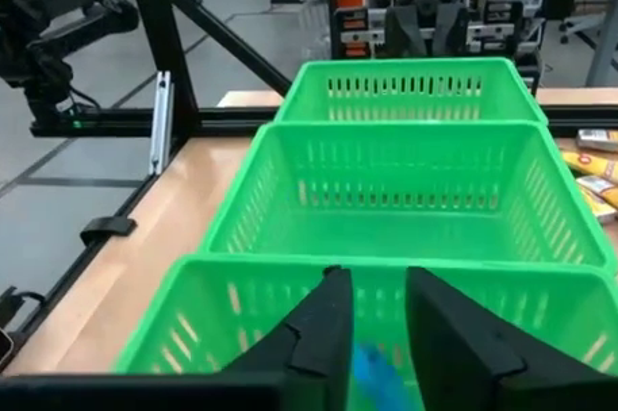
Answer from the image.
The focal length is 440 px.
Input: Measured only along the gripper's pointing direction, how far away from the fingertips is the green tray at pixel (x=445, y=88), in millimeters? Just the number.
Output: 243
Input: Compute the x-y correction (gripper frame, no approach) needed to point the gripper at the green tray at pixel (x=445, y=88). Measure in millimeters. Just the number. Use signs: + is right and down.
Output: (72, -26)
